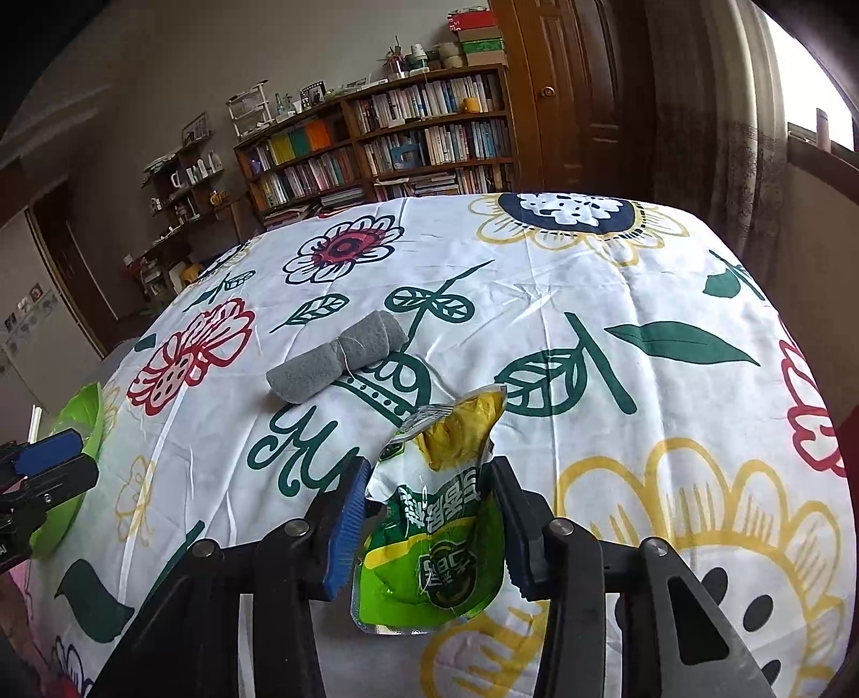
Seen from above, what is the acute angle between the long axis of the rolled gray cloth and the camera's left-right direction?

About 27 deg

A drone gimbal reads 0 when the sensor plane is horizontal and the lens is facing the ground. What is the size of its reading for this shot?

About 48 deg

